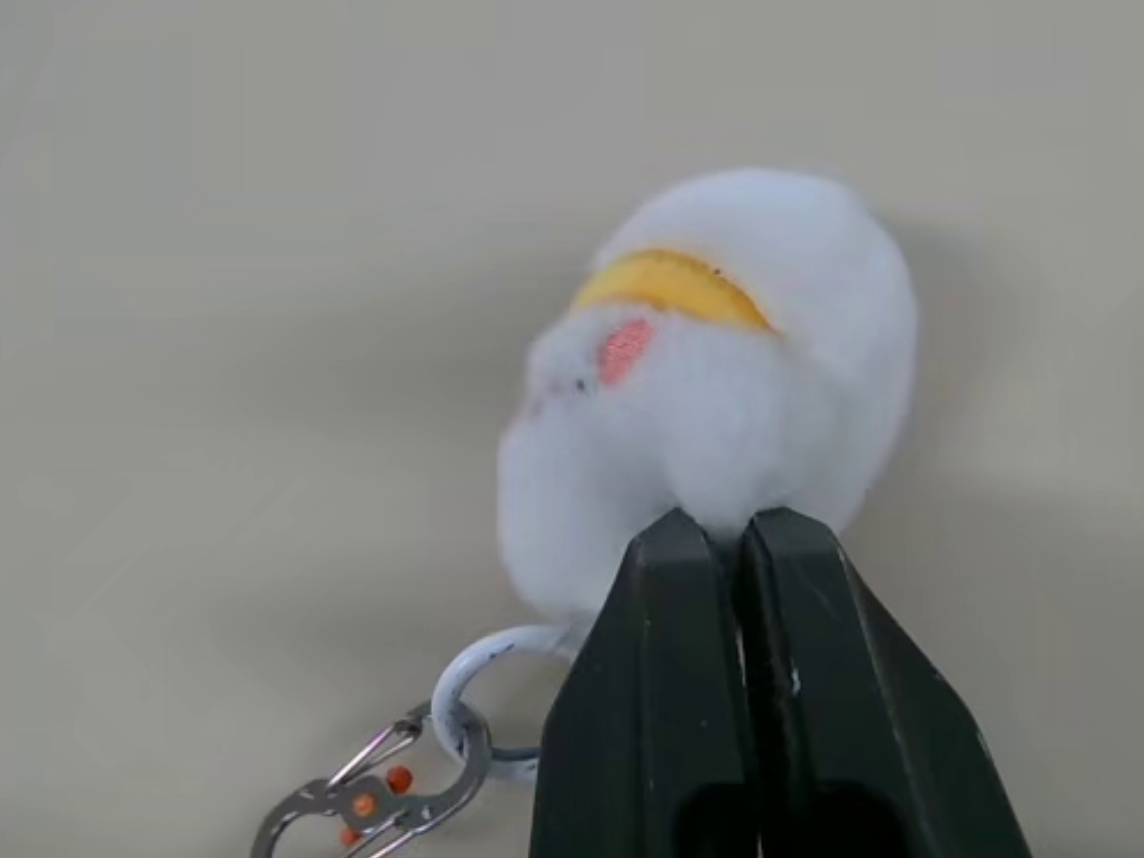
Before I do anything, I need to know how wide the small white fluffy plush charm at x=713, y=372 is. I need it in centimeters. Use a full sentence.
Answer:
For the small white fluffy plush charm at x=713, y=372, the width is 5.3 centimeters.
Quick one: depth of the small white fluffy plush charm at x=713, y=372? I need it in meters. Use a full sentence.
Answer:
Looking through the camera, the small white fluffy plush charm at x=713, y=372 is about 0.089 meters away.
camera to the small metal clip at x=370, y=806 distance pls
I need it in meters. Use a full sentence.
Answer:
The small metal clip at x=370, y=806 appears at a camera distance of 0.118 meters.
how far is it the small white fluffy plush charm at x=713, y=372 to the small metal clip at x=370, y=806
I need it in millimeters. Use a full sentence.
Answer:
Between the small white fluffy plush charm at x=713, y=372 and the small metal clip at x=370, y=806, the distance is 75 millimeters.
